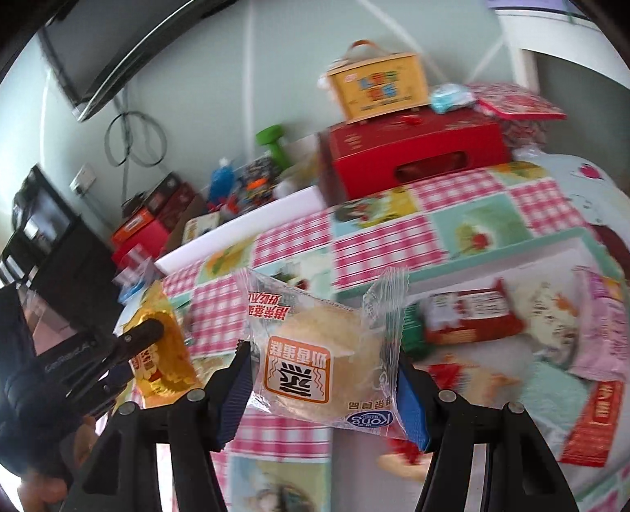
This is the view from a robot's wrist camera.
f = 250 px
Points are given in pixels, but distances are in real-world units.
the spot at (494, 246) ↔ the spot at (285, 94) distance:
57 cm
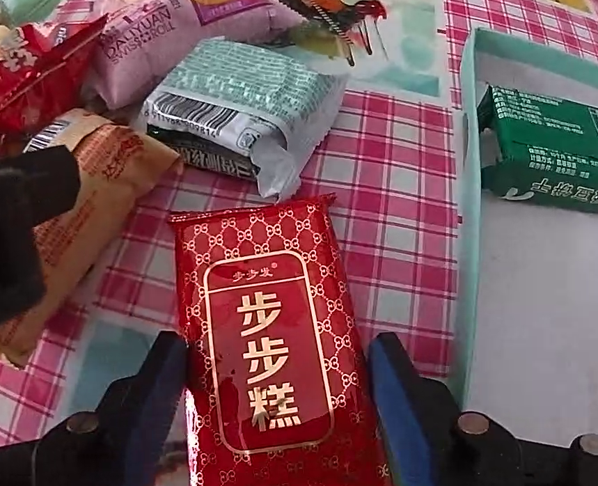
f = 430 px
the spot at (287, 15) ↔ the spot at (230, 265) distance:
13 cm
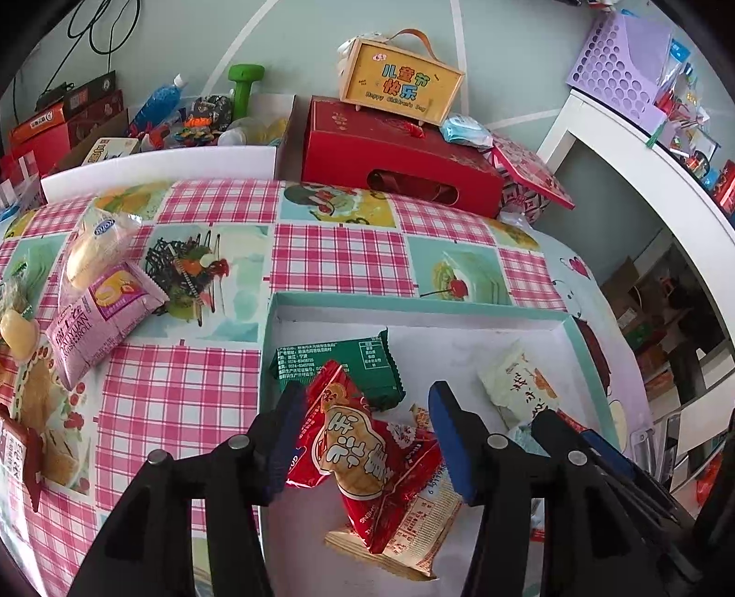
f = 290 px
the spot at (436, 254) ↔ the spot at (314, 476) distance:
24 cm
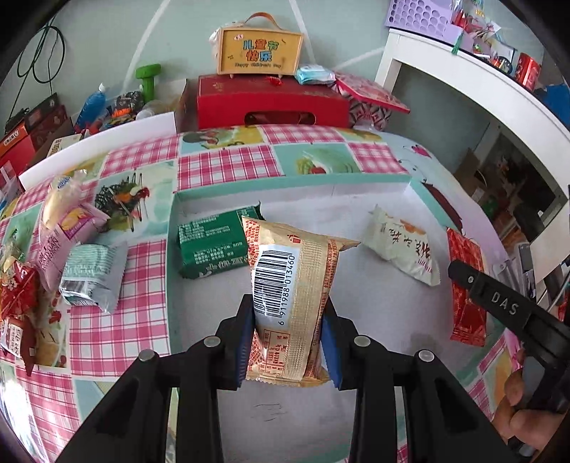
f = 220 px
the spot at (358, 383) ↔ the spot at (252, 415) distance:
9 cm
